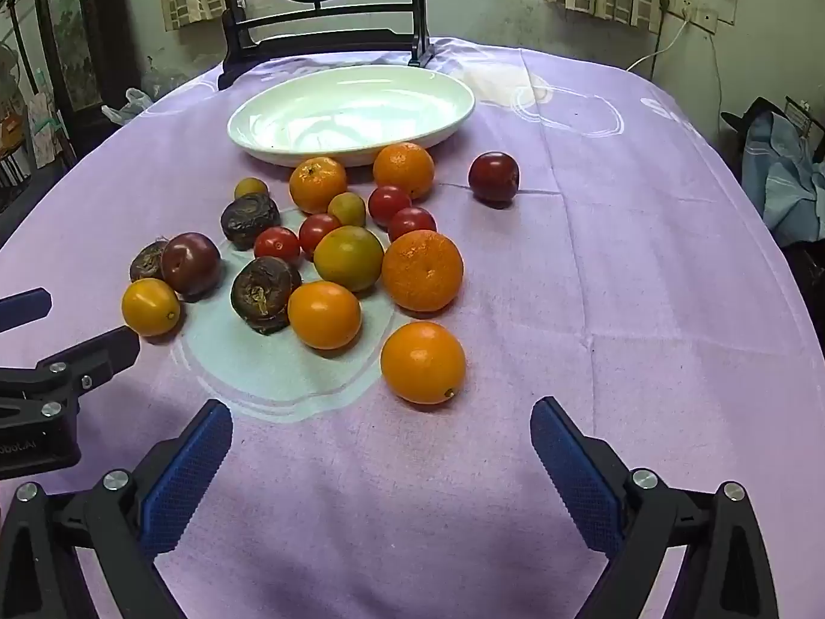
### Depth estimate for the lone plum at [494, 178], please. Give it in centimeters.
It's roughly 25.0 cm from the lens.

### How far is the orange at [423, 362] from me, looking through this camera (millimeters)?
Its depth is about 156 mm.

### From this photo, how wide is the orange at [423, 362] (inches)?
About 1.5 in, judging by the image.

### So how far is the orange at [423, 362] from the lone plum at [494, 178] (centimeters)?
Straight line: 16.1 cm.

